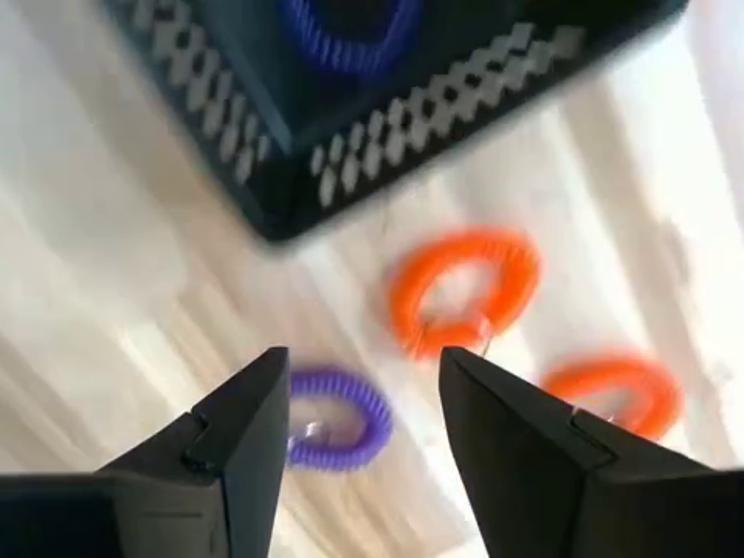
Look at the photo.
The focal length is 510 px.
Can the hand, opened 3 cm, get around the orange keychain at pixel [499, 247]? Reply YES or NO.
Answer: NO.
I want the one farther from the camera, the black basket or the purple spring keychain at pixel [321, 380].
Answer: The purple spring keychain.
